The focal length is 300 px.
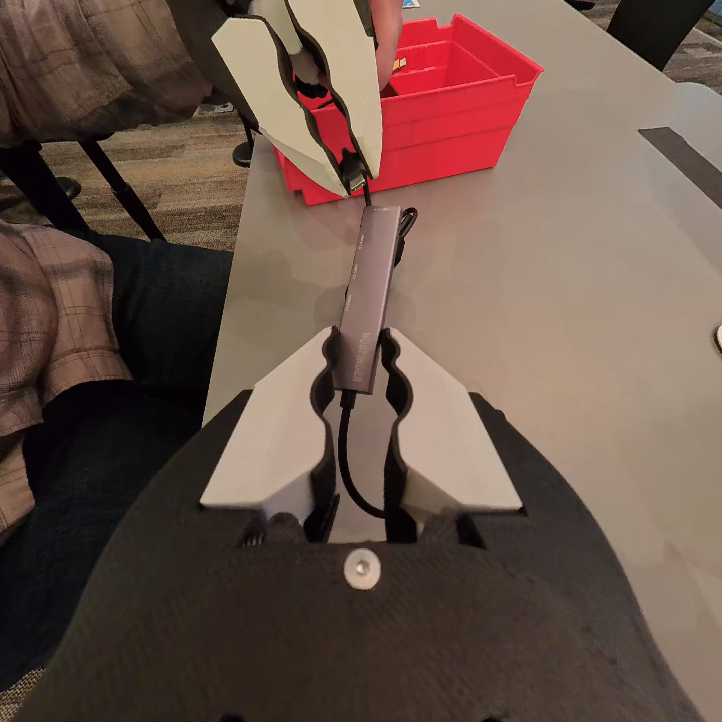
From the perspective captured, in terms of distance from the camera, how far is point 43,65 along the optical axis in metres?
0.245

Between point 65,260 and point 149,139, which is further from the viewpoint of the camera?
point 149,139

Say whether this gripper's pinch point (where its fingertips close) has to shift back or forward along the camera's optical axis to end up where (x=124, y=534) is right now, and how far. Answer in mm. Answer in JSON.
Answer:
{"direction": "back", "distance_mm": 95}

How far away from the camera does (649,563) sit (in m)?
0.193

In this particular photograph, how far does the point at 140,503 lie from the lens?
0.063 m

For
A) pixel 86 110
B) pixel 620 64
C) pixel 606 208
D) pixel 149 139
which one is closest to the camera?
pixel 86 110

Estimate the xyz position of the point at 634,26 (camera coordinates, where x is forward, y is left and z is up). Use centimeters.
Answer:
(83.5, -75.3, 92.1)

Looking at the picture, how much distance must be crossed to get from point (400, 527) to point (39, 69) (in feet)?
1.495

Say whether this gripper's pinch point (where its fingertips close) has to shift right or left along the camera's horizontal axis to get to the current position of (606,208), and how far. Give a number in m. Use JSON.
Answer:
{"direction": "right", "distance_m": 0.297}

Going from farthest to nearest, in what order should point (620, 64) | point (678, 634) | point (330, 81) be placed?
point (620, 64)
point (678, 634)
point (330, 81)

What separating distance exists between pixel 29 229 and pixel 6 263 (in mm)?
112

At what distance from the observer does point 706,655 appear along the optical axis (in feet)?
0.563

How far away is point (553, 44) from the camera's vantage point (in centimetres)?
63.3

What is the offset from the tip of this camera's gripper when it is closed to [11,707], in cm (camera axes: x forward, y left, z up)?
(43.3, 67.6, -68.5)

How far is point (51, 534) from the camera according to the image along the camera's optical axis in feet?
0.789

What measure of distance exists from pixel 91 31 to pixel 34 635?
46.3 centimetres

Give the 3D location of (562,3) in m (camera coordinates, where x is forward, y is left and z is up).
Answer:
(0.769, -0.511, 0.908)

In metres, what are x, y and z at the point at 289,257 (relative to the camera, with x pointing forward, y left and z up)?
(0.343, 0.081, 0.117)

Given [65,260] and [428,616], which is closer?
[428,616]

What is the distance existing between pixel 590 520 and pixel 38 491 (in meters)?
0.370

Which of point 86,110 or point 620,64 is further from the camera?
point 620,64

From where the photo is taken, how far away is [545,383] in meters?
0.257

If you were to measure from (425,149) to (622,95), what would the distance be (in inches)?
17.27

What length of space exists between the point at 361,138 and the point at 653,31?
1.196 m

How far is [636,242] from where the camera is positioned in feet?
1.101

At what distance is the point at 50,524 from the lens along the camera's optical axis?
24.3 cm

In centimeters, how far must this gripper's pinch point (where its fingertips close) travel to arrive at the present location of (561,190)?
40.0
